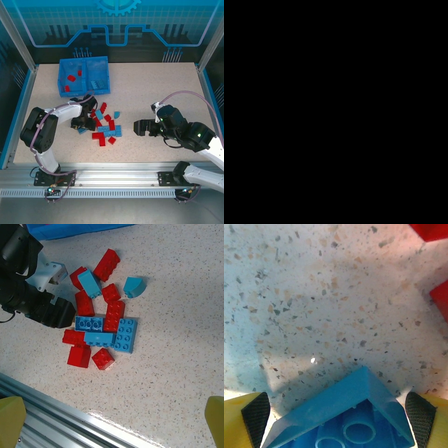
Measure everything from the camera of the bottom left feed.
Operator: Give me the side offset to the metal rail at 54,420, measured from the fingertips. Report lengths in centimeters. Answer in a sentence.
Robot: To line the gripper up with the metal rail at 54,420, it needs to move 12.6 cm left.
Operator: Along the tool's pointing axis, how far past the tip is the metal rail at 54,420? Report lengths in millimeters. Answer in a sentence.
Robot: Looking down the gripper's axis, the fingertips are behind the metal rail at 54,420 by 206 mm.
